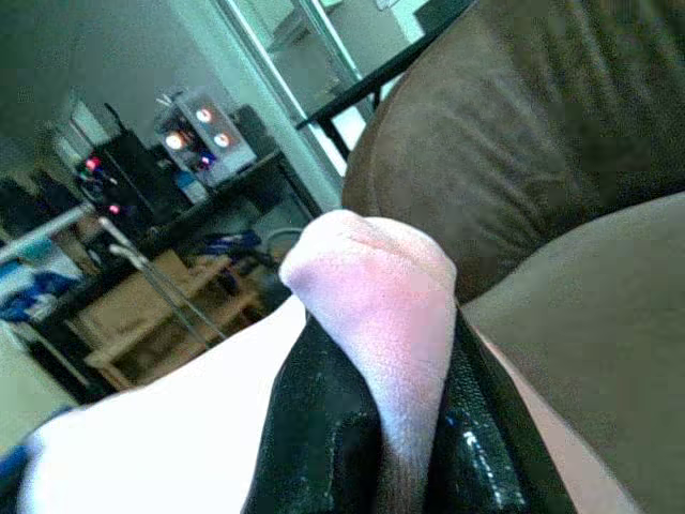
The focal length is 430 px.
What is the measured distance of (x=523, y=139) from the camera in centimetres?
56.2

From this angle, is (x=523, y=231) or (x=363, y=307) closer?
(x=363, y=307)

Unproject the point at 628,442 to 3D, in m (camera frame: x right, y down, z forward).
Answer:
(0.194, 0.128, 0.293)

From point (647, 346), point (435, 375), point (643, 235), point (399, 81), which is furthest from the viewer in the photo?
point (399, 81)

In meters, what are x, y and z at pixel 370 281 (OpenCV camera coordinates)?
(0.004, 0.004, 0.061)

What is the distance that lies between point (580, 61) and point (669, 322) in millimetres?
336

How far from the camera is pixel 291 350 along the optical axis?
68 millimetres

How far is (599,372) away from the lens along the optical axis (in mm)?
343

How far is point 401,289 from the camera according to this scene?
62 mm

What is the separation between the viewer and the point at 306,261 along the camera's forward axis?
0.212ft

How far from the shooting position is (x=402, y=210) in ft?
1.832

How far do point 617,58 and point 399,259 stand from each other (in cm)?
57.5

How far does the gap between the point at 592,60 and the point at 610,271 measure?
10.11 inches

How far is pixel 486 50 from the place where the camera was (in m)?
0.580

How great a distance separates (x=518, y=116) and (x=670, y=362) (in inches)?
14.07

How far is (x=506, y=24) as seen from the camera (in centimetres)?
56.9

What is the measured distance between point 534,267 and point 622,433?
28.0 cm

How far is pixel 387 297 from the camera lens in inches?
2.39

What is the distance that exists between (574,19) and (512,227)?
0.852 feet

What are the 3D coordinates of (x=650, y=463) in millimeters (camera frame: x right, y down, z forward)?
(197, 135, 278)

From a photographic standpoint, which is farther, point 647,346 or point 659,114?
point 659,114

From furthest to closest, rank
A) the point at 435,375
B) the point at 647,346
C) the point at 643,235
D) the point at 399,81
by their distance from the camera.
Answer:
the point at 399,81 > the point at 643,235 > the point at 647,346 > the point at 435,375

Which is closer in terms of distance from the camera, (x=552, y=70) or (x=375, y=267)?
(x=375, y=267)
